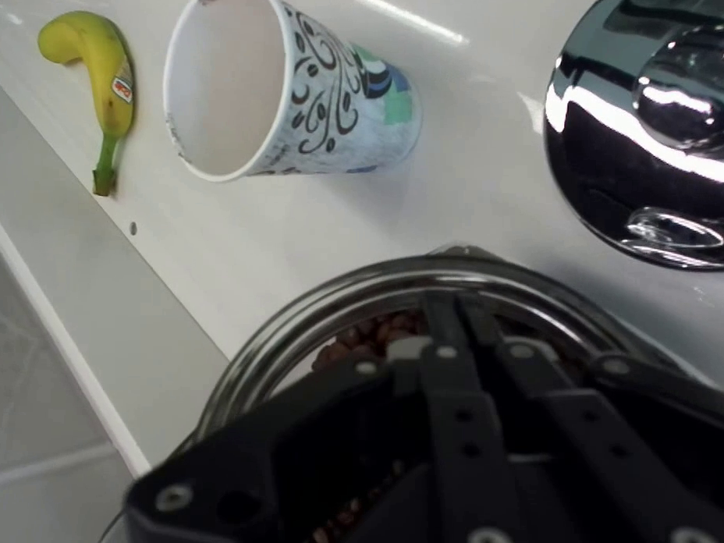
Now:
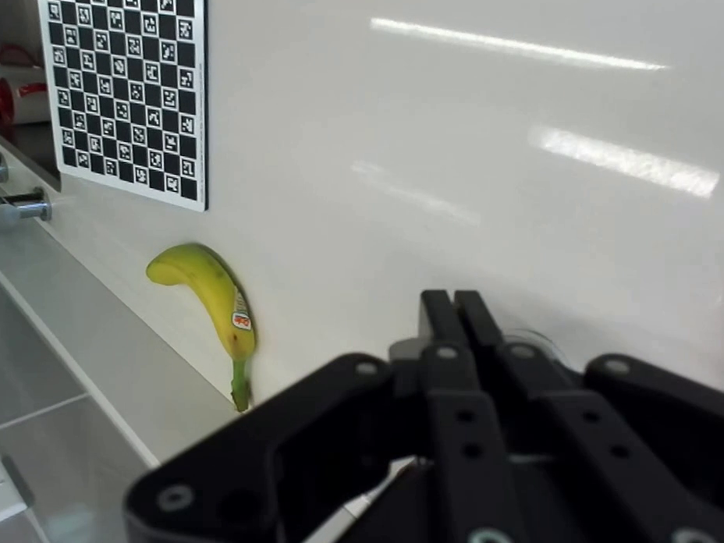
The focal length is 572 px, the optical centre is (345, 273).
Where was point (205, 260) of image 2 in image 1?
[100, 22]
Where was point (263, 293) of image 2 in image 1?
[151, 64]
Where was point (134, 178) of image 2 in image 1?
out of view
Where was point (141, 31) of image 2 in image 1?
out of view
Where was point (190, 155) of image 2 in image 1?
out of view
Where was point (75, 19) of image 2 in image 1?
out of view
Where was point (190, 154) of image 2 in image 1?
out of view
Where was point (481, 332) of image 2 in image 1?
on the gripper
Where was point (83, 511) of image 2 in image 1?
out of view
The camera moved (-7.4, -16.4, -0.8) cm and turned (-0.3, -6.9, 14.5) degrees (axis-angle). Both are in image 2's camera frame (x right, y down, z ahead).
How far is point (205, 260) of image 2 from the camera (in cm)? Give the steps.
Match in image 1: (100, 22)
Lens distortion: small
Without the rotation = (100, 22) rotated by (0.3, 6.9, -14.5) degrees = (125, 88)
Disparity in y = 88 - 260 = -172 px
Pixels from centre = 88 - 273 = -185 px
Depth = (focal length · move down - pixels from centre · move ahead) / disparity = (572 · (-16.4) - (-185) · (-0.8)) / (-172) = (-9380.8 - 148) / (-172) = -9528.8 / (-172) = 55.4 cm
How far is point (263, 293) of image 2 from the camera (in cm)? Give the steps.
Match in image 1: (151, 64)
Lens distortion: small
Without the rotation = (151, 64) rotated by (0.3, 6.9, -14.5) degrees = (180, 113)
Disparity in y = 113 - 293 = -180 px
Pixels from centre = 113 - 273 = -160 px
Depth = (focal length · move down - pixels from centre · move ahead) / disparity = (572 · (-16.4) - (-160) · (-0.8)) / (-180) = (-9380.8 - 128) / (-180) = -9508.8 / (-180) = 52.8 cm
